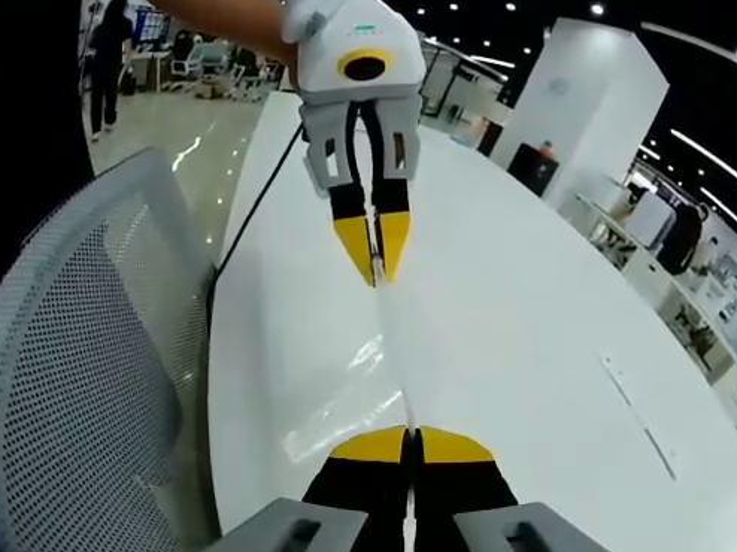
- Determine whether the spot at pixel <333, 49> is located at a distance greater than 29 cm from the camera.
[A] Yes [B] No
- [B] No
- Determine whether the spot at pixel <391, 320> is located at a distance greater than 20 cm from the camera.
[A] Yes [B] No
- [A] Yes
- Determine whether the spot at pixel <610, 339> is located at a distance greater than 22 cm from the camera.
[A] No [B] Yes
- [B] Yes
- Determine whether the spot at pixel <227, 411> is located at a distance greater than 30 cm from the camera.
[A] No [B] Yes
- [A] No
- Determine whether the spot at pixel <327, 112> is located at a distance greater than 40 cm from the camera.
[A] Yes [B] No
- [B] No
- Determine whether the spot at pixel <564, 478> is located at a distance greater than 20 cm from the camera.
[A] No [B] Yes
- [B] Yes
